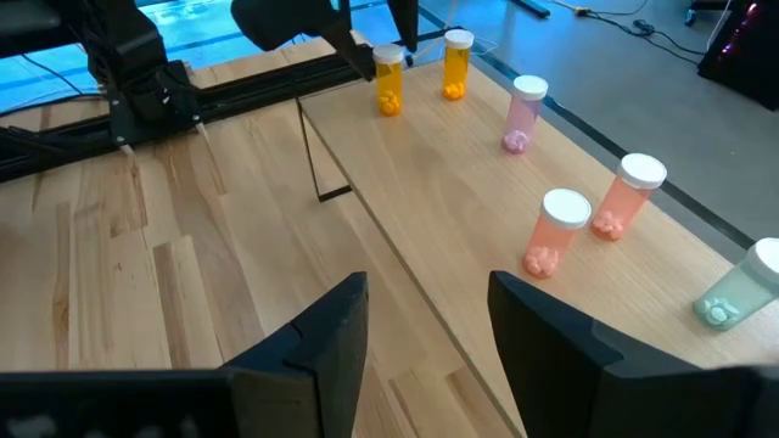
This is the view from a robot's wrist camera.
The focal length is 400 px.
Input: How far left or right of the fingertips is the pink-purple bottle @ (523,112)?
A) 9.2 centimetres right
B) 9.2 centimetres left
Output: A)
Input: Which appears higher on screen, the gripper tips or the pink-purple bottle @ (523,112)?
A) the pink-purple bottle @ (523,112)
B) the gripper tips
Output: A)
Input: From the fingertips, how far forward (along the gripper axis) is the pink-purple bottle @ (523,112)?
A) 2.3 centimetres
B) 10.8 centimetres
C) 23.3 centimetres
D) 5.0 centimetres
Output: C)
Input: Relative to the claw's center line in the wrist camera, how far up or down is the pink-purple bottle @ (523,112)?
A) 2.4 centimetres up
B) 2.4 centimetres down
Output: A)
